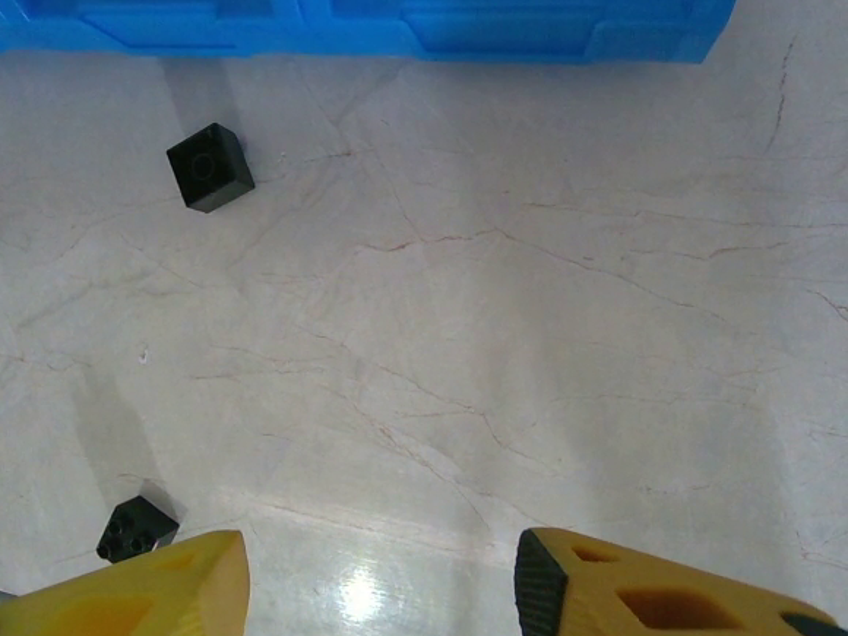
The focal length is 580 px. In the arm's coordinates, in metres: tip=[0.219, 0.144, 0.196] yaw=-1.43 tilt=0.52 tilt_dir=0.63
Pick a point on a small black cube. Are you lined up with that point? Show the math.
Small black cube: pixel (138, 528)
Going straight down, the gripper lands at: (481, 414)
Gap right in the image ≈ -0.183 m
Gap up in the image ≈ -0.064 m
Image right, in the arm's axes = (cos(yaw), sin(yaw)) = (cos(-1.43), sin(-1.43)) = (0.140, -0.990)
Image up, in the arm's axes = (-sin(yaw), cos(yaw)) = (0.990, 0.140)
Move = gap right × image right + gap up × image up = -0.183 × (0.140, -0.990) + (-0.064) × (0.990, 0.140) = (-0.089, 0.172) m
Target = tip + move = (0.219, 0.144) + (-0.089, 0.172) = (0.130, 0.316) m
Distance to move = √((-0.089)² + 0.172²) = 0.194 m
Lined up (within 0.02 m)? 0.194 ≥ 0.02, so no
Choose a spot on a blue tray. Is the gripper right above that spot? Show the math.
Blue tray: pixel (518, 27)
Going straight down, the gripper lands at: (481, 414)
Gap right in the image ≈ 0.020 m
Gap up in the image ≈ 0.159 m
Image right, in the arm's axes = (cos(yaw), sin(yaw)) = (cos(-1.43), sin(-1.43)) = (0.140, -0.990)
Image up, in the arm's axes = (-sin(yaw), cos(yaw)) = (0.990, 0.140)
Move = gap right × image right + gap up × image up = 0.020 × (0.140, -0.990) + 0.159 × (0.990, 0.140) = (0.160, 0.002) m
Target = tip + move = (0.219, 0.144) + (0.160, 0.002) = (0.379, 0.146) m
Distance to move = √(0.160² + 0.002²) = 0.160 m
Lined up (within 0.02 m)? 0.160 ≥ 0.02, so no
